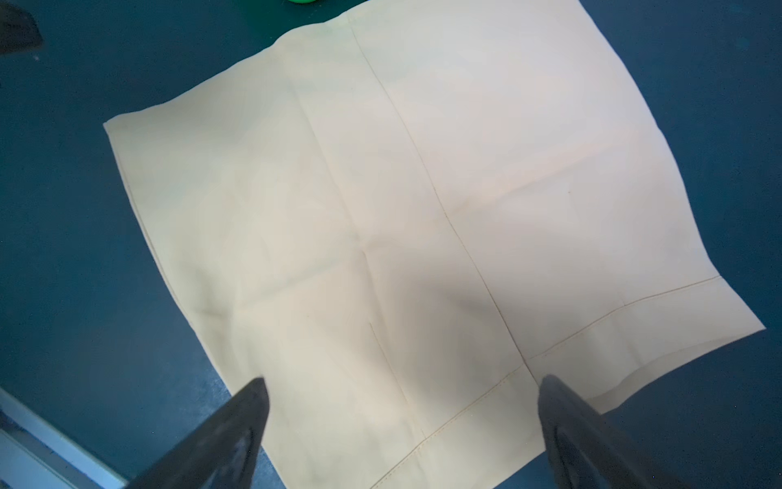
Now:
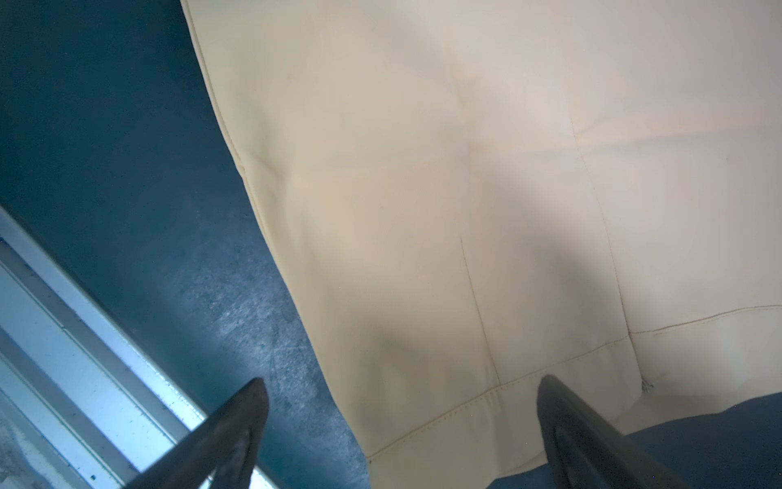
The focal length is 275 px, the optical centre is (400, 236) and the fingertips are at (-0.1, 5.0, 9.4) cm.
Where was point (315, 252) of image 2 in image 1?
[261, 370]
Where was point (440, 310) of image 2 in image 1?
[366, 390]
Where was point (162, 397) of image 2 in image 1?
out of view
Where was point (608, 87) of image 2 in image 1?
[460, 163]
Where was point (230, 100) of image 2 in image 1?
[176, 270]
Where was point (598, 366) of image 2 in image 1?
[503, 397]
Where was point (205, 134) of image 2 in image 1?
[161, 302]
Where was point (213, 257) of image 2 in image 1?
[185, 396]
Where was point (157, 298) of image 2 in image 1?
[147, 445]
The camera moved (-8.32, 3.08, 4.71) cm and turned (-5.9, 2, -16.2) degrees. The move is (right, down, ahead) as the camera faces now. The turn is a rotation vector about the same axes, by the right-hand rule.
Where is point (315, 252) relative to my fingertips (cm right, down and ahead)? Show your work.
In image 1: (261, 370)
Lens distortion: small
Corrected for the turn = (261, 370) rotated by (5.9, -2, 16.2) degrees = (226, 295)
Disparity in x = 226 - 315 = -89 px
Pixels from centre = 226 - 400 = -174 px
Depth = (focal length × move right - pixels from centre × move ahead) / disparity = (275 × (-8.32) - (-174) × 4.71) / (-89) = (-2288 - (-819.54)) / (-89) = -1468.46 / (-89) = 16.5 cm
Right of the camera = (x - centre x) × depth / focal length = (315 - 400) × 16.5 / 275 = -5.1 cm
Down from the camera = (y - centre y) × depth / focal length = (252 - 236) × 16.5 / 275 = 1.0 cm
Offset = (right, down, depth) - fingertips = (-5.1, 1.0, 16.5) - (-0.1, 5.0, 9.4) = (-5.0, -4.0, 7.1) cm
Is that point where the fingertips would close? no
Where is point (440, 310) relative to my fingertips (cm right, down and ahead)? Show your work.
In image 1: (366, 390)
Lens distortion: small
Corrected for the turn = (366, 390) rotated by (5.9, -2, 16.2) degrees = (322, 340)
Disparity in x = 322 - 440 = -118 px
Pixels from centre = 322 - 400 = -78 px
Depth = (focal length × move right - pixels from centre × move ahead) / disparity = (275 × (-8.32) - (-78) × 4.71) / (-118) = (-2288 - (-367.38)) / (-118) = -1920.62 / (-118) = 16.3 cm
Right of the camera ≈ 2.4 cm
Down from the camera ≈ 4.1 cm
Offset = (right, down, depth) - fingertips = (2.4, 4.1, 16.3) - (-0.1, 5.0, 9.4) = (2.5, -0.9, 6.9) cm
Is that point where the fingertips would close? no
